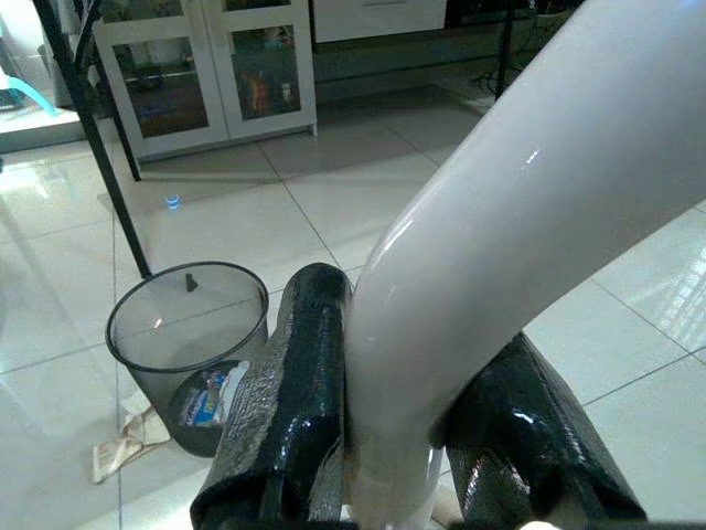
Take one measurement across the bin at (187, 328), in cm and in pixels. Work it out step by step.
True span ≈ 24.8 cm
Edges: (152, 405), (218, 262)
Span in the image = sqrt((218 - 152)^2 + (405 - 262)^2) = 157 px
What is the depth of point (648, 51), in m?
0.062
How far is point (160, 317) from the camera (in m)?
0.774
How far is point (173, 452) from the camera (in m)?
0.740
